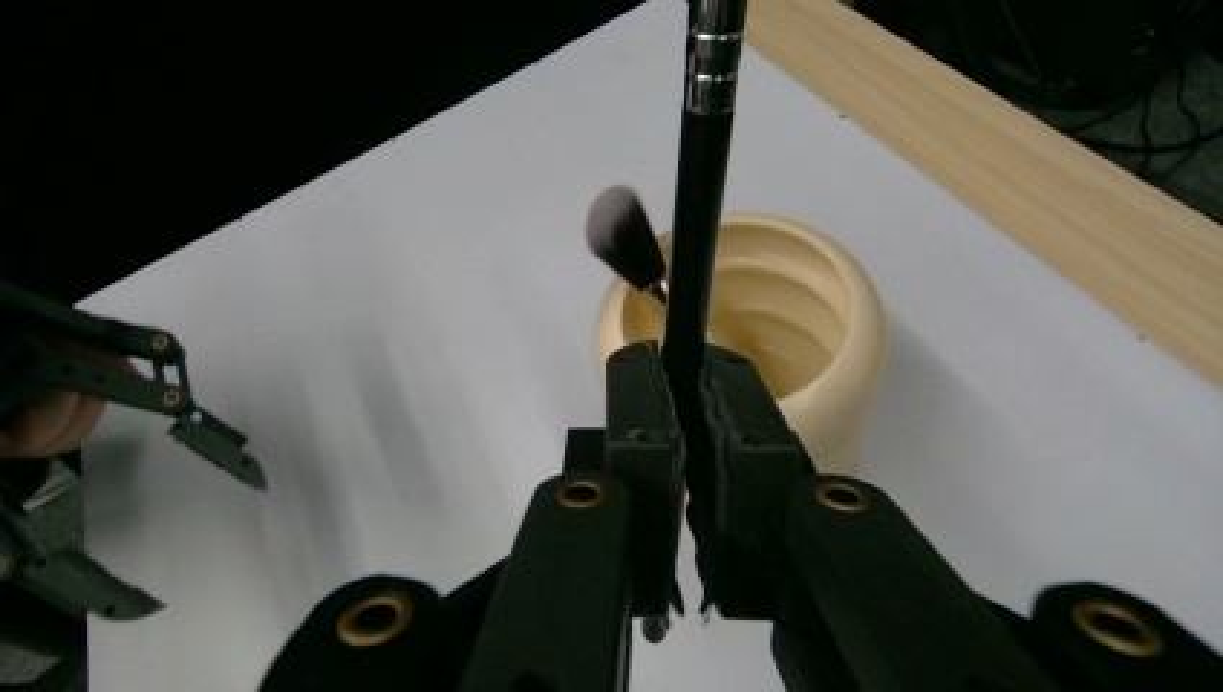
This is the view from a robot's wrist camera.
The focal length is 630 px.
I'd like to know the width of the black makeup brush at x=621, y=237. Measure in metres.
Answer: Roughly 0.018 m.
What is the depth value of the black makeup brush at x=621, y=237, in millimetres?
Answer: Approximately 214 mm.
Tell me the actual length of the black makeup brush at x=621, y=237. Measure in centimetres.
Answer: Roughly 3.7 cm at its longest.
